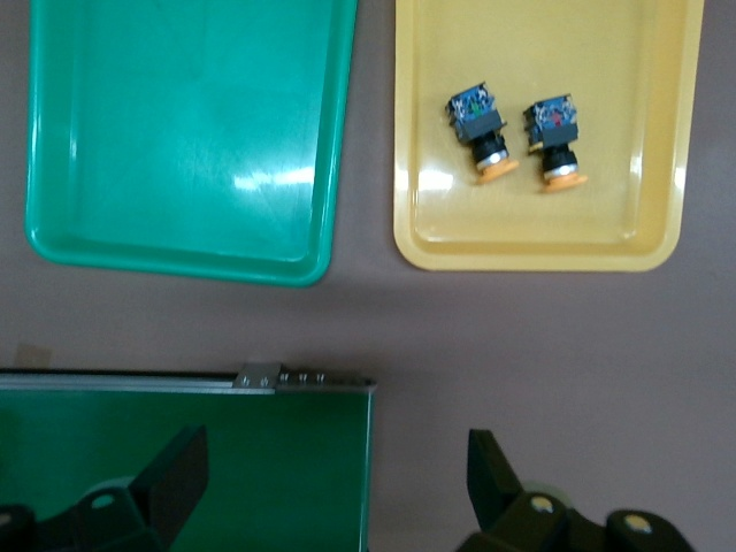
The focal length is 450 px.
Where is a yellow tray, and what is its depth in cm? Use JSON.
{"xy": [622, 54], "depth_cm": 40.6}
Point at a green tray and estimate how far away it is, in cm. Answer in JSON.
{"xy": [185, 117], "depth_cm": 38.5}
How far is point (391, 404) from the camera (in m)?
0.429
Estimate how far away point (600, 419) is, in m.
0.448
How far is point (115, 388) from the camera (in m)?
0.340
